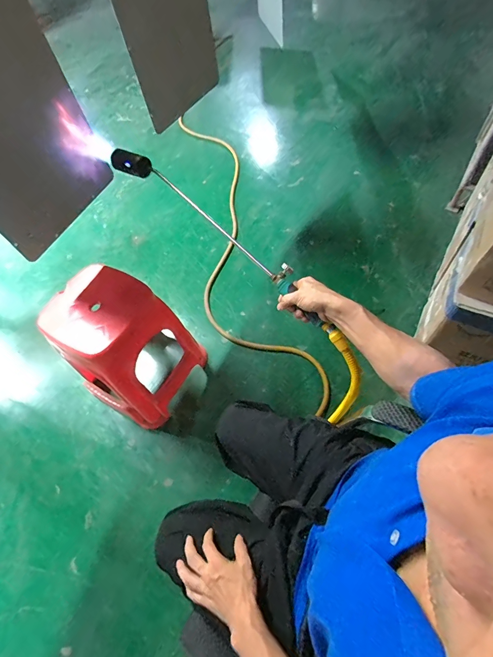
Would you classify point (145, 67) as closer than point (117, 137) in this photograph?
Yes

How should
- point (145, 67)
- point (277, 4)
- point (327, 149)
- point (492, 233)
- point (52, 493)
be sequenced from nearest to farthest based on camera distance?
point (492, 233) → point (145, 67) → point (52, 493) → point (277, 4) → point (327, 149)

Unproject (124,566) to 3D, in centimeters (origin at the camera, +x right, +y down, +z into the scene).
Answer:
(-37.7, 73.5, 103.5)

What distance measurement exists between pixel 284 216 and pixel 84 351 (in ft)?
3.782

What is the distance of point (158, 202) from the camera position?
1.780m

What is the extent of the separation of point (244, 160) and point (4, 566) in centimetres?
210.5

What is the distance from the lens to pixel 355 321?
1.868 feet

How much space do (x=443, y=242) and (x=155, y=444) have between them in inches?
56.71

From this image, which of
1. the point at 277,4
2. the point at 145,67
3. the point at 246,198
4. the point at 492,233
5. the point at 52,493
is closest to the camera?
the point at 492,233

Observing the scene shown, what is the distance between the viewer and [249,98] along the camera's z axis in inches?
90.82

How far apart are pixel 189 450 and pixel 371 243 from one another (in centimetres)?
115.5

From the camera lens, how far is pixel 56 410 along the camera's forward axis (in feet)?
4.183

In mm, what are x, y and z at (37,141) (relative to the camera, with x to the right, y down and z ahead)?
(-499, -445, 801)

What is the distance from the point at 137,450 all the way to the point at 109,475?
0.122 m

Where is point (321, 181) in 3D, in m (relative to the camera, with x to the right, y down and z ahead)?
(0.386, -0.755, 1.722)

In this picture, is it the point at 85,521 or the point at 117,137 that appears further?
the point at 117,137

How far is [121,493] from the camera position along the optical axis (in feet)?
3.679

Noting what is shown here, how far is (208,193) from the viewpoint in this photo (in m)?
1.993

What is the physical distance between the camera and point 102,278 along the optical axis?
95.5 cm

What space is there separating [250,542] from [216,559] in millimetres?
82

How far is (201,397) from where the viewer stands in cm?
127.2

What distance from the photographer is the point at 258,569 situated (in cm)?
56.6

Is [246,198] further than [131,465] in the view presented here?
Yes
